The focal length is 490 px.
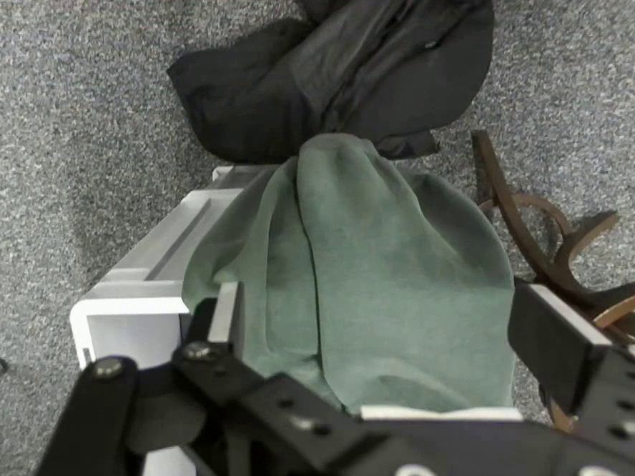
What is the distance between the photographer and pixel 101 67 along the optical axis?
104.8cm

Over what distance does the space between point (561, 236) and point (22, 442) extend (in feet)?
5.053

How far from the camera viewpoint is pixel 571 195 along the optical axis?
1.169 metres

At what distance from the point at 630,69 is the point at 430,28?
49.9cm

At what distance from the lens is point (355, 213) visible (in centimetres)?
47.0

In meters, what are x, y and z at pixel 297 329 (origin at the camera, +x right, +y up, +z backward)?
(-0.018, -0.078, -0.416)

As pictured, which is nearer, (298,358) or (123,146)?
(298,358)

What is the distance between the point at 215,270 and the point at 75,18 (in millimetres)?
883

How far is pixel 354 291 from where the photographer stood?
40.3 cm

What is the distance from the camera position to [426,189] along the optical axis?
660 millimetres

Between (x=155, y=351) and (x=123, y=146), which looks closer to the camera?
(x=155, y=351)

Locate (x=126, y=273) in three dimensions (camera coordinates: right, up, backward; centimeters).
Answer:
(-19.4, -3.6, -48.5)

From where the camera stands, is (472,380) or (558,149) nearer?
(472,380)

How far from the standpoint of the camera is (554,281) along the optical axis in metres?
0.886

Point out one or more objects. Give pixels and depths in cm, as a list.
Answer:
- dark green garment [366, 227]: 45.2 cm
- grey plastic crate [137, 287]: 45.1 cm
- black garment [358, 77]: 89.3 cm

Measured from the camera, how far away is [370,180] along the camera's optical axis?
537 mm

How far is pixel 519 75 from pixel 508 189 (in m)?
0.251

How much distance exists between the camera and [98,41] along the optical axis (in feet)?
3.387
